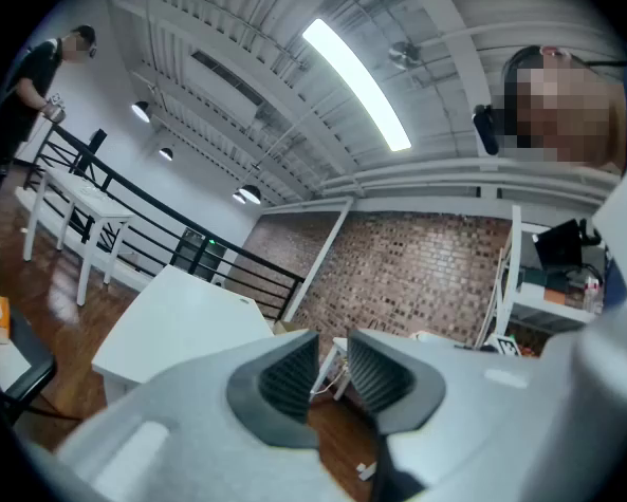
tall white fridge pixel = not visible
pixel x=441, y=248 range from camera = 1.23 meters
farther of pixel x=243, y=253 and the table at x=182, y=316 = pixel x=243, y=253
